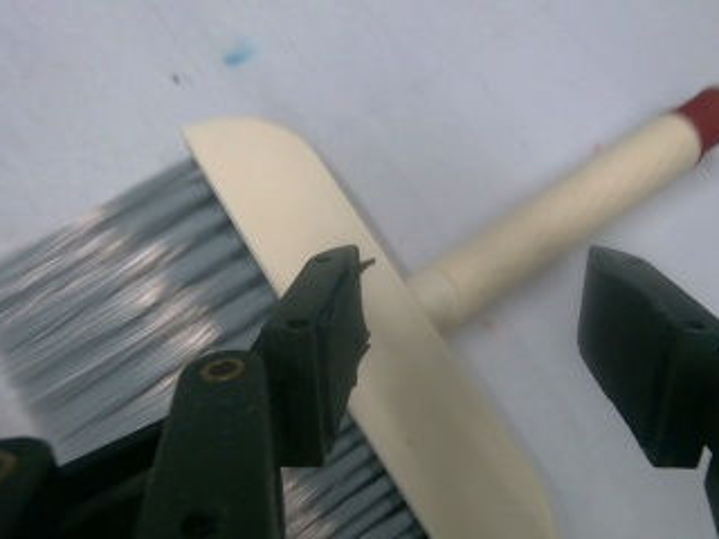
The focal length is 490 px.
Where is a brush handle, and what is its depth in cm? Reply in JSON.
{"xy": [538, 232], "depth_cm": 16.2}
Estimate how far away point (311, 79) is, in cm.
17.7
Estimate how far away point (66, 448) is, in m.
0.130
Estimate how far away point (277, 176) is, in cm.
15.6
